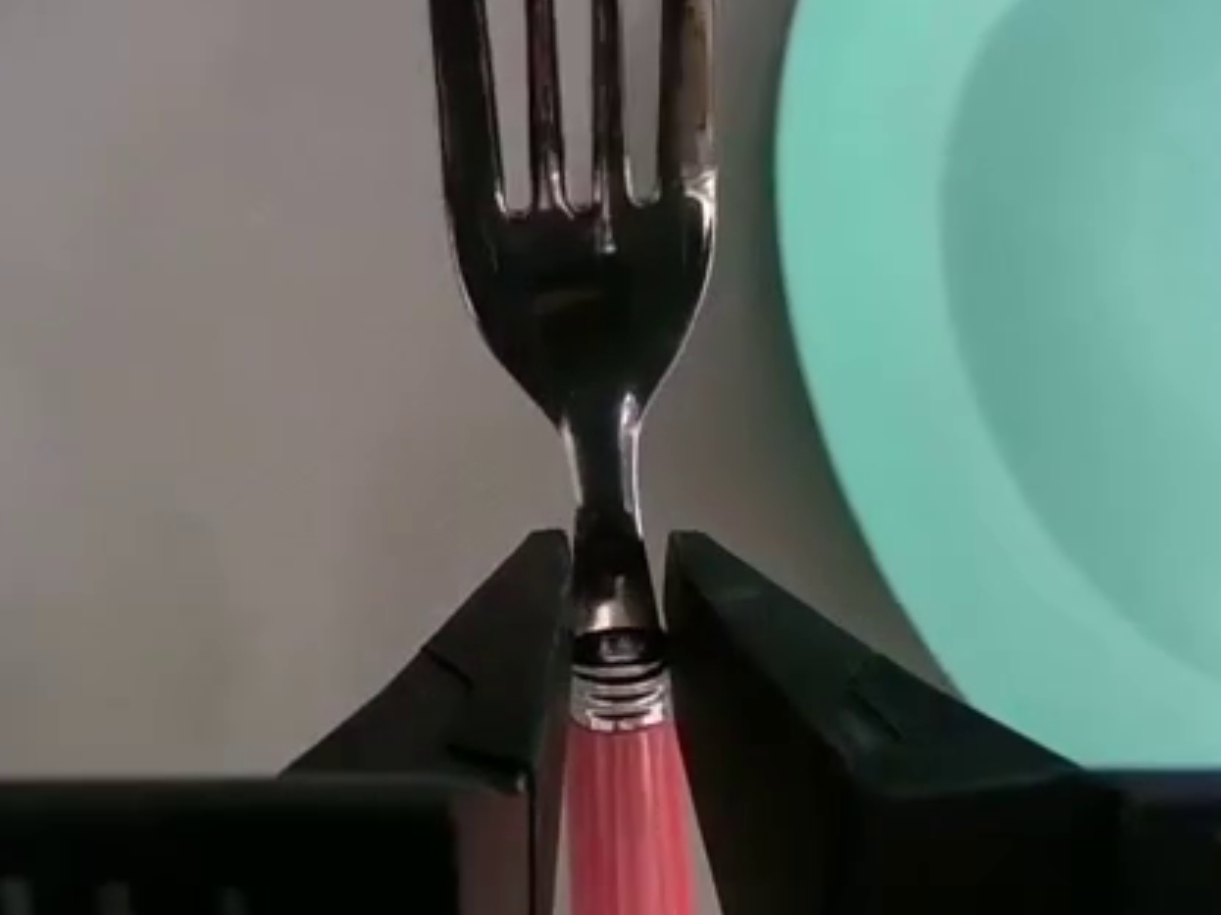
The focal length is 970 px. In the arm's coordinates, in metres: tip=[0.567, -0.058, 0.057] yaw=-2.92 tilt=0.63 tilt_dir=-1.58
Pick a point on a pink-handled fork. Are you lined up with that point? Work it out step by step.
Pink-handled fork: at (604, 304)
Where the gripper would land, going straight down: (636, 587)
Error right in the image ≈ -0.007 m
Error up in the image ≈ 0.027 m
Image right, in the arm's axes = (cos(yaw), sin(yaw)) = (cos(-2.92), sin(-2.92)) = (-0.976, -0.220)
Image up, in the arm's axes = (-sin(yaw), cos(yaw)) = (0.220, -0.976)
Move = error right × image right + error up × image up = -0.007 × (-0.976, -0.220) + 0.027 × (0.220, -0.976) = (0.013, -0.025) m
New position = tip + move = (0.567, -0.058) + (0.013, -0.025) = (0.580, -0.083) m
Length of the move = √(0.013² + (-0.025)²) = 0.028 m
Lined up (within 0.02 m)? 0.028 ≥ 0.02, so no
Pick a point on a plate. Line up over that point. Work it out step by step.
Plate: at (1143, 283)
Where the gripper would land, going straight down: (636, 587)
Error right in the image ≈ 0.124 m
Error up in the image ≈ 0.067 m
Image right, in the arm's axes = (cos(yaw), sin(yaw)) = (cos(-2.92), sin(-2.92)) = (-0.976, -0.220)
Image up, in the arm's axes = (-sin(yaw), cos(yaw)) = (0.220, -0.976)
Move = error right × image right + error up × image up = 0.124 × (-0.976, -0.220) + 0.067 × (0.220, -0.976) = (-0.106, -0.093) m
New position = tip + move = (0.567, -0.058) + (-0.106, -0.093) = (0.461, -0.151) m
Length of the move = √((-0.106)² + (-0.093)²) = 0.141 m
Lined up to begin with (within 0.02 m)? 0.141 ≥ 0.02, so no
